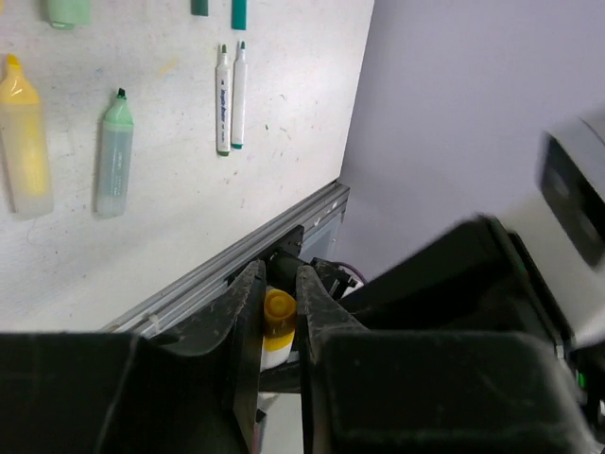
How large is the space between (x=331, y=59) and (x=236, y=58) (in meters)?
0.22

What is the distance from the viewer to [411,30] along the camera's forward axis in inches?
24.37

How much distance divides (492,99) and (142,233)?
57.3 centimetres

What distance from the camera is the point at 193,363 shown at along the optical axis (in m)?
0.05

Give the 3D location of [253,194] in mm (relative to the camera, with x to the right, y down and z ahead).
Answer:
(-57, -49, 508)

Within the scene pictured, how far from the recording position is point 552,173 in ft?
0.44

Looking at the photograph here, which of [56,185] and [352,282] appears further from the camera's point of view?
[352,282]

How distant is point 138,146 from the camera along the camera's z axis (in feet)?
1.05

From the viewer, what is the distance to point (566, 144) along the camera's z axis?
0.12m

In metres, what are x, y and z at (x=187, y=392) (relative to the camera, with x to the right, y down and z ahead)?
(-0.015, 0.023, 0.052)

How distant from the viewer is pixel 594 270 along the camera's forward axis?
133 millimetres

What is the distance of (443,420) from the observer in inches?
1.17

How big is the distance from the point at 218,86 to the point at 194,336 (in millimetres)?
340

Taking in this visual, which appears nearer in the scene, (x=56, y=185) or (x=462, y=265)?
(x=462, y=265)

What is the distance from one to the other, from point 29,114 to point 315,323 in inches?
9.36

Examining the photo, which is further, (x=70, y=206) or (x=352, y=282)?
(x=352, y=282)

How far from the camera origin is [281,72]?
45.4 cm

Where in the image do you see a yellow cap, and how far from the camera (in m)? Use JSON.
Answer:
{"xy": [279, 309], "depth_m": 0.124}
